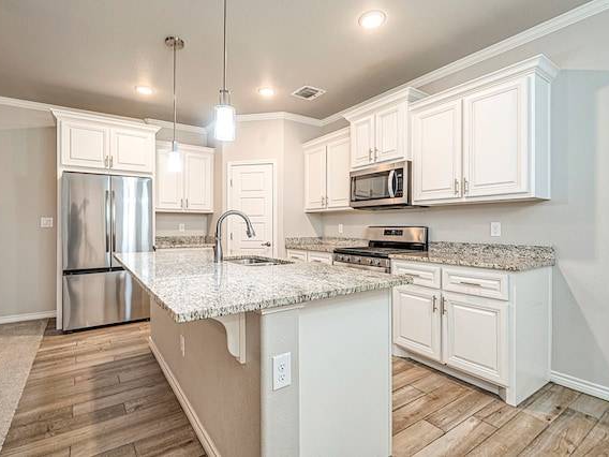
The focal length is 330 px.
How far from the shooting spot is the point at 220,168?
15.0 ft

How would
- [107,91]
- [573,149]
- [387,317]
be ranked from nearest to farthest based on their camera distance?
[387,317] → [573,149] → [107,91]

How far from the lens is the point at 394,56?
294 centimetres

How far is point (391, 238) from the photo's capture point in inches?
141

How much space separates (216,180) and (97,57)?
210 cm

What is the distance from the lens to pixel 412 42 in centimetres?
271

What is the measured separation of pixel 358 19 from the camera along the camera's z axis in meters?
2.41

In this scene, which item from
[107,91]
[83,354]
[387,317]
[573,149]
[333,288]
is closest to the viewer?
[333,288]

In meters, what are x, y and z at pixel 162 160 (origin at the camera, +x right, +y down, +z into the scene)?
(-1.88, -0.90, 4.36)

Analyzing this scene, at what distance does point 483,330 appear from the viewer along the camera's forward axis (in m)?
2.28

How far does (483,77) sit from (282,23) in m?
1.53

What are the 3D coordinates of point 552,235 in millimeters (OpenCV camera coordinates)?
(1779, 51, 2462)

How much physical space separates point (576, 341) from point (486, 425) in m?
0.99

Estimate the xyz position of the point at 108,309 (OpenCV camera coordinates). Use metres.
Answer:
(-2.18, 0.90, 3.65)

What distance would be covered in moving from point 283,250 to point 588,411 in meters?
3.11

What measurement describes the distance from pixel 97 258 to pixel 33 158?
4.94ft

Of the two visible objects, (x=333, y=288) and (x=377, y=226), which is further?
(x=377, y=226)

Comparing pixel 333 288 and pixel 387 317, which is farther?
pixel 387 317

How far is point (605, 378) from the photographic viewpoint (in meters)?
2.25

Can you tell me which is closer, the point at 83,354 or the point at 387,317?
the point at 387,317

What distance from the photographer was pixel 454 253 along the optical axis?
2.95 meters

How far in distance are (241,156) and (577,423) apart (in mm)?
4048

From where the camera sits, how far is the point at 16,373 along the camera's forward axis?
2474mm
